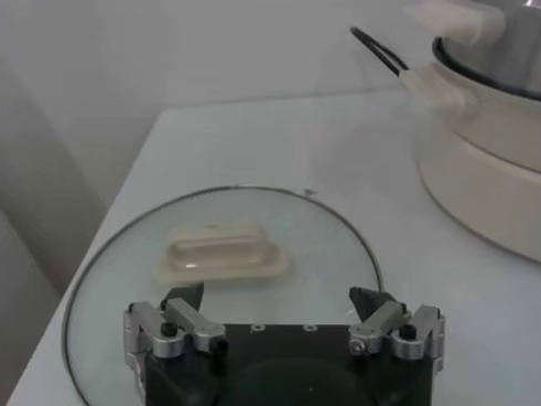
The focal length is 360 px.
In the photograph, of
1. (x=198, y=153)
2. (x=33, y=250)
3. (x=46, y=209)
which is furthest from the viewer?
(x=33, y=250)

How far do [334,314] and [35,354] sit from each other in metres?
0.254

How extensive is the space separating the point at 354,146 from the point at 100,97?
447 millimetres

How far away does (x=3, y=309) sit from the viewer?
2.005 ft

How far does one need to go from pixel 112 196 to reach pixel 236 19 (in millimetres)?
441

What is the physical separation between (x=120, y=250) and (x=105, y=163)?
1.314ft

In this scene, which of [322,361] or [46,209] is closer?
[322,361]

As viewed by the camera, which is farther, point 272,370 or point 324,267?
point 324,267

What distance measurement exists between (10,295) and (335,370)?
699 millimetres

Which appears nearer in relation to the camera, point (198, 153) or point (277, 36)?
point (198, 153)

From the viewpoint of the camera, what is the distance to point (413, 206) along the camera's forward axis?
41.2cm

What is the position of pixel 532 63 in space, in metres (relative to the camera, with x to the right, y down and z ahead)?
(0.190, -0.101, 0.268)

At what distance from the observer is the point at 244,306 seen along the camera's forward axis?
0.316 meters

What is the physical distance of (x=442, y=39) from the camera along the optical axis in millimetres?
361

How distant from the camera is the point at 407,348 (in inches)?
5.87

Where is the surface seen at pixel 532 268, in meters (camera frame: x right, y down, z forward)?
(0.239, 0.060, 0.336)

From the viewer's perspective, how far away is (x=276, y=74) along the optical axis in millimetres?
625

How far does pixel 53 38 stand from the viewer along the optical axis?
568 mm

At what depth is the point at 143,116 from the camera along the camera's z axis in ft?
2.155

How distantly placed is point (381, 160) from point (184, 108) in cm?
36.3

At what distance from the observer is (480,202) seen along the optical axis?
1.138ft

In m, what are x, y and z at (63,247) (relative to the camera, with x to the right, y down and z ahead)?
(-0.500, 0.107, 0.852)

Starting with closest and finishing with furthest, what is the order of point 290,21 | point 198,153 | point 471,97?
point 471,97
point 198,153
point 290,21
